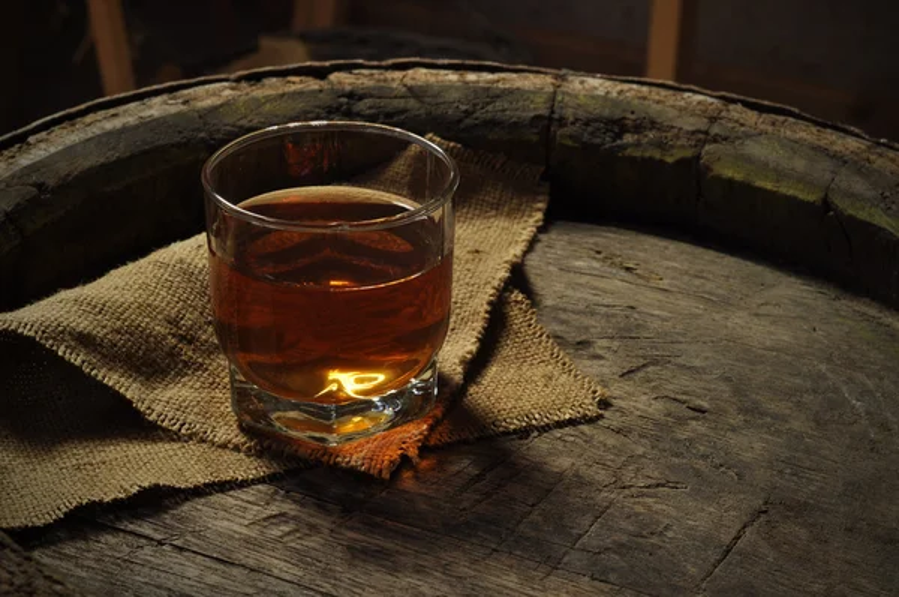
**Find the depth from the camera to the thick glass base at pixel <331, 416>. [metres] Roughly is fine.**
about 0.60 m

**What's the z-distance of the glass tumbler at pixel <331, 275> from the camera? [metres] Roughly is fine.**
about 0.59 m

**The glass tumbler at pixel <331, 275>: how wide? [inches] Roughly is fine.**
about 3 in

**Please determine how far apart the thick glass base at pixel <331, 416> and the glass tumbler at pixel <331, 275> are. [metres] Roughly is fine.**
about 0.05 m

